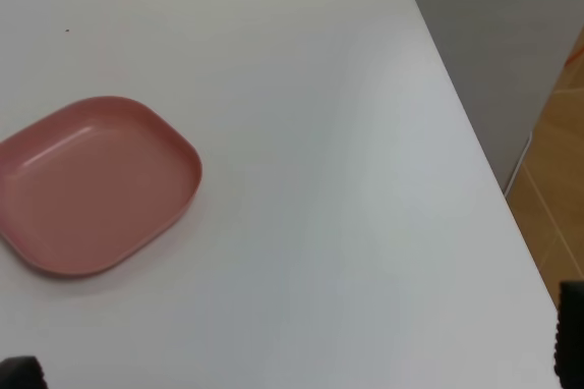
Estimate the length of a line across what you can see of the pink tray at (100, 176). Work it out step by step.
Real span ≈ 14.0 cm
Edge pixels: (6, 238), (171, 128)
Apparent span = √((171 - 6)² + (238 - 128)²) = 198 px
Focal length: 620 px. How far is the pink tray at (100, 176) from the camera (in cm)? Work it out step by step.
Distance from the camera = focal length × real span / apparent span = 620 × 14.0 / 198 = 43.8 cm
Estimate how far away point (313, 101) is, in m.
0.53
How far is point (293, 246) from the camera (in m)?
0.44
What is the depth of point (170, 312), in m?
0.40
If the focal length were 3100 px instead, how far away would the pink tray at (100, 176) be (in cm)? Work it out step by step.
Distance from the camera = focal length × real span / apparent span = 3100 × 14.0 / 198 = 219.2 cm
